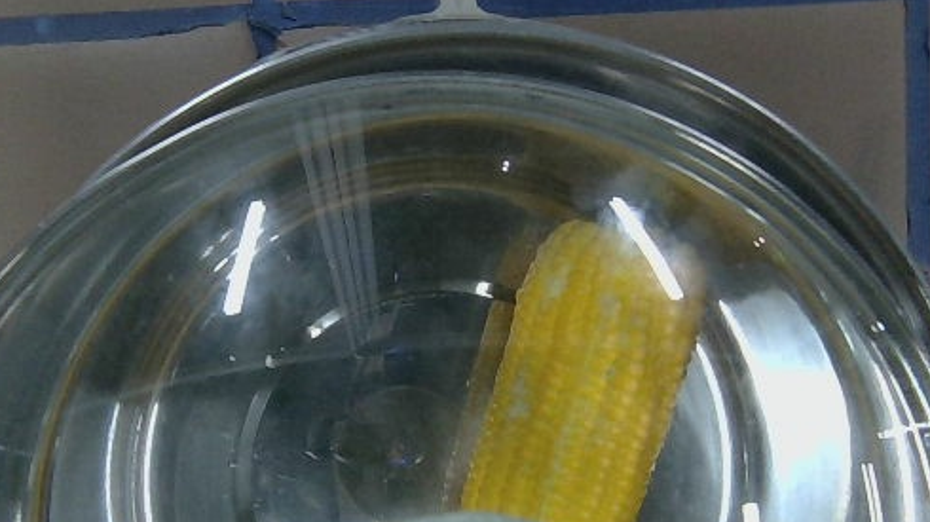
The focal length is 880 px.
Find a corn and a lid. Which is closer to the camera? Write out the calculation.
Corn: pixel (602, 336), depth: about 23.6 cm
Lid: pixel (226, 369), depth: about 26.8 cm
Depths: 23.6 < 26.8
Closer to the camera: corn
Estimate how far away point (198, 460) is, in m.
0.27
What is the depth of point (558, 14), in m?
0.32
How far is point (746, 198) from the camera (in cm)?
20.2
